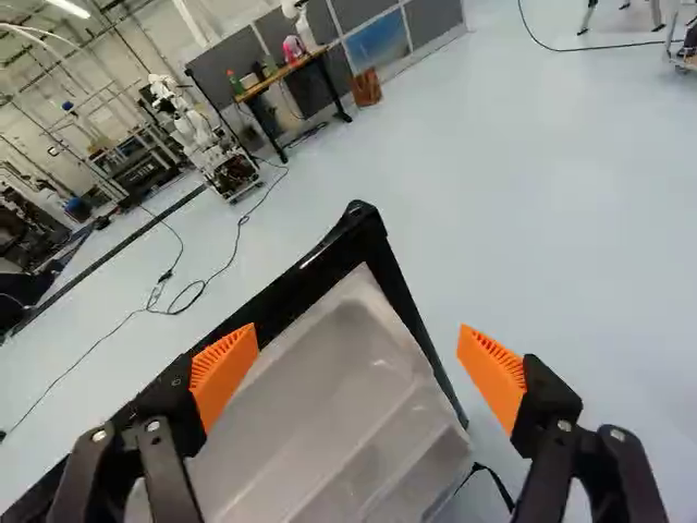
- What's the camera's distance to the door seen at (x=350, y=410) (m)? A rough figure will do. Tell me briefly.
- The door seen at (x=350, y=410) is at a depth of 0.29 meters.
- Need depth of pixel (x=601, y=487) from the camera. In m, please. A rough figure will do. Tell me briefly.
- Pixel (x=601, y=487) lies at roughly 0.10 meters from the camera.
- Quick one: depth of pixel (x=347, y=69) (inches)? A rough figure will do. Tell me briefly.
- Pixel (x=347, y=69) sits 124 inches from the camera.
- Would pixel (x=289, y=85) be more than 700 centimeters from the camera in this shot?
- Nope.
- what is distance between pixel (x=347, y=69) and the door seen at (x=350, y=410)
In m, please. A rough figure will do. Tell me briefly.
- The straight-line distance between pixel (x=347, y=69) and the door seen at (x=350, y=410) is 3.91 meters.
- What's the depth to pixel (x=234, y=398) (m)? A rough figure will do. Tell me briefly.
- The depth of pixel (x=234, y=398) is 0.21 meters.
